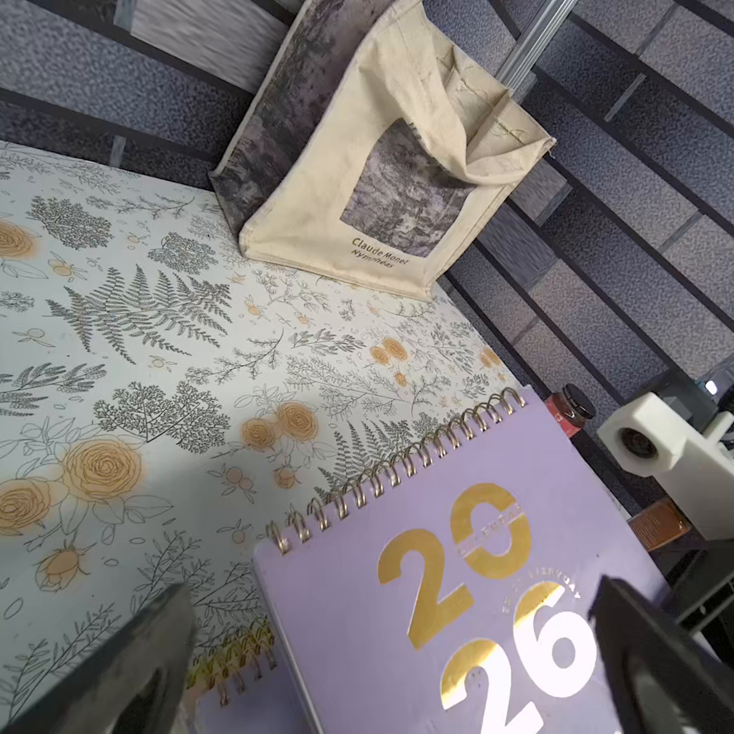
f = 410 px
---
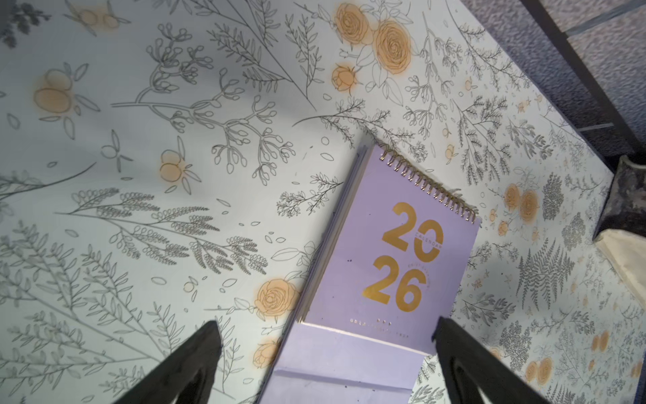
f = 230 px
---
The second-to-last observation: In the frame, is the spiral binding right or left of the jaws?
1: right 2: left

1

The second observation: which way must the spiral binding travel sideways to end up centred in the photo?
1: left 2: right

1

